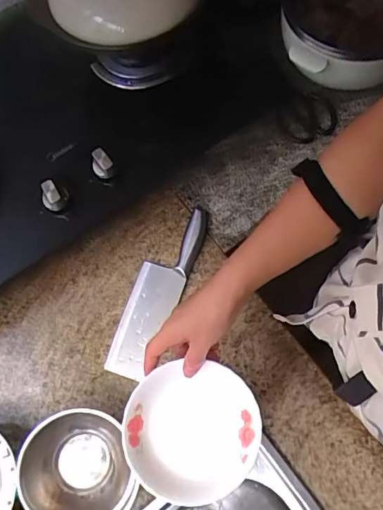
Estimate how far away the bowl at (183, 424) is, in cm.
51.2
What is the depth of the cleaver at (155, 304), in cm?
69.1
